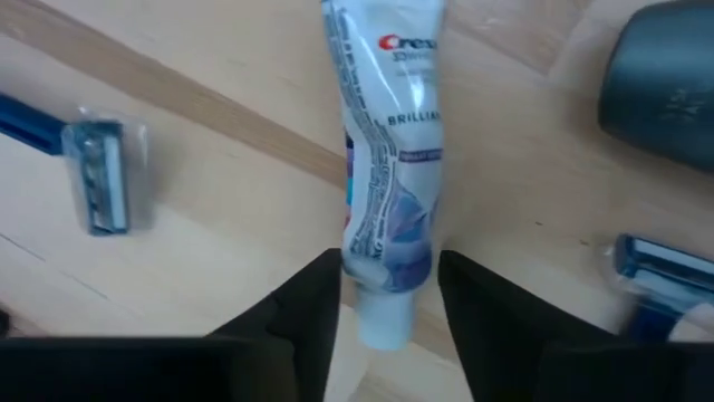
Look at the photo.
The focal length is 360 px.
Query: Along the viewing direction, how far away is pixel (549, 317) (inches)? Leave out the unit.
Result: 2.6
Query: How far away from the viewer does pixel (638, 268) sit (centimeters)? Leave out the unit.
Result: 8.7
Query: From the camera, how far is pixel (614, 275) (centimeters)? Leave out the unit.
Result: 9.9
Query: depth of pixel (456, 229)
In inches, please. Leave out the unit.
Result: 4.1
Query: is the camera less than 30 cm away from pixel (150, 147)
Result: yes
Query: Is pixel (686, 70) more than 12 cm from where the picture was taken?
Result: no
